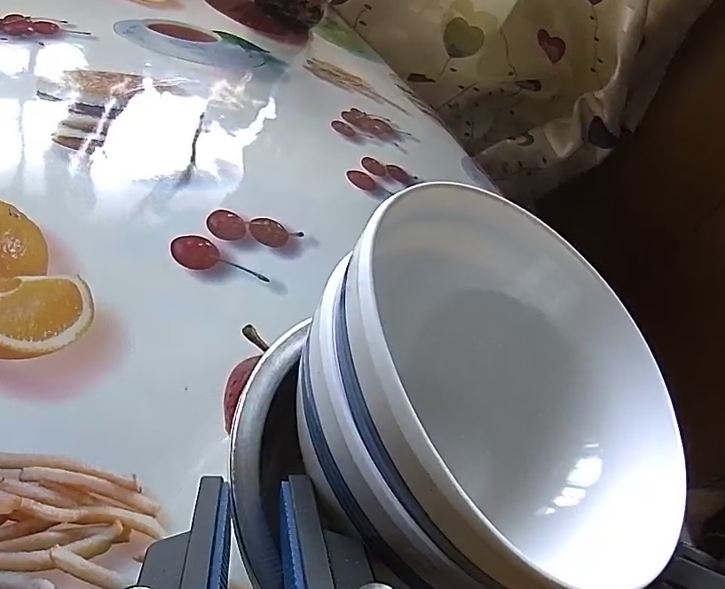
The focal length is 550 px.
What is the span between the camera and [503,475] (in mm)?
157

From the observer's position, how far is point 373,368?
0.093 m

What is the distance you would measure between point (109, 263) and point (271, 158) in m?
0.126

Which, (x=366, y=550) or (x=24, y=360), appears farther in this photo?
(x=24, y=360)

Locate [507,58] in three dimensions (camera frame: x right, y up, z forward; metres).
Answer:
(0.195, 0.300, 0.638)

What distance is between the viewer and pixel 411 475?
88 millimetres

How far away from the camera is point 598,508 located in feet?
0.462

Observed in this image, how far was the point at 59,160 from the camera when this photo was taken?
0.645ft

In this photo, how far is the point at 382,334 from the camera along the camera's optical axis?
0.312ft

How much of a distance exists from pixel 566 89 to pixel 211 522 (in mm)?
752

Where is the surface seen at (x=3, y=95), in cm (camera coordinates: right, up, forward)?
(-16.0, 10.0, 20.3)

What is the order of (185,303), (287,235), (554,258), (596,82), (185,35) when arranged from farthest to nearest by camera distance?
(596,82), (185,35), (287,235), (185,303), (554,258)

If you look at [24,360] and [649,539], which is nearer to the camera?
[649,539]

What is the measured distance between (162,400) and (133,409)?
10mm

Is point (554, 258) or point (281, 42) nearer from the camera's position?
point (554, 258)

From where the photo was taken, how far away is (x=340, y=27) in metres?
0.534

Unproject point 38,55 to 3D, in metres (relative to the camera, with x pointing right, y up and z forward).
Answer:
(-0.165, 0.136, 0.236)

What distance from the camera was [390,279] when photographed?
0.136m

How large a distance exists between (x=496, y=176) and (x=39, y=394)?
24.47 inches

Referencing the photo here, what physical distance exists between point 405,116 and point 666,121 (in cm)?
75.9

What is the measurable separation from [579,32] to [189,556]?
763 millimetres

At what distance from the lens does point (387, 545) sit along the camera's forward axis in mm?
95

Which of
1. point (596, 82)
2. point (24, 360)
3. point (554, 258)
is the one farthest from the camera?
point (596, 82)
